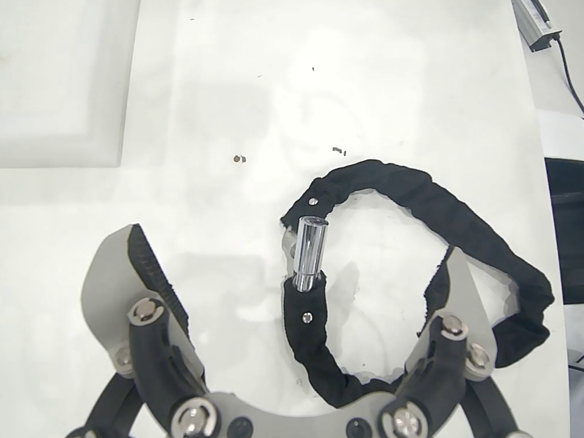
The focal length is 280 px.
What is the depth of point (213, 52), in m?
0.229
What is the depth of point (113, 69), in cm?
19.5
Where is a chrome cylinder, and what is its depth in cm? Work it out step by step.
Position in the image: (310, 243)
Edges: (302, 292), (314, 216)
Span in the image = sqrt((314 - 302)^2 + (292 - 216)^2) = 77 px
True span ≈ 5.0 cm
Depth = focal length * true span / span in the image = 280 * 5.0 / 77 = 18.2 cm
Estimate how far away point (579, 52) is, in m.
1.142
